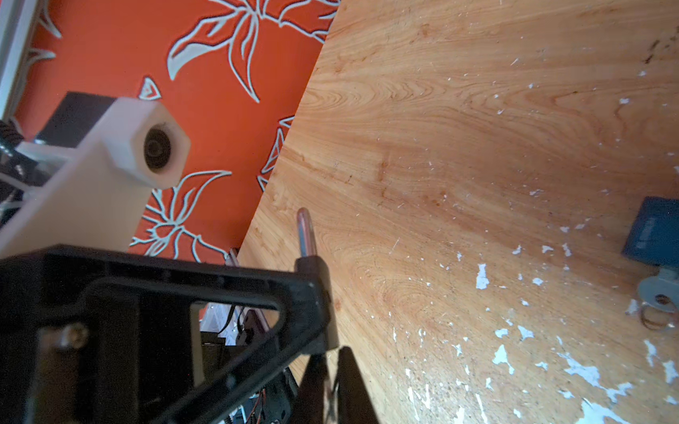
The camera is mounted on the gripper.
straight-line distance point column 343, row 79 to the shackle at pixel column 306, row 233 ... 17 in
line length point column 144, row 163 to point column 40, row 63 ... 20 in
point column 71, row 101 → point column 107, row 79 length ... 19 in
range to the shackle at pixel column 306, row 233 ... 4 in
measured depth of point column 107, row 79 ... 18 in
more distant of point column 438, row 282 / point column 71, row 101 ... Point column 438, row 282
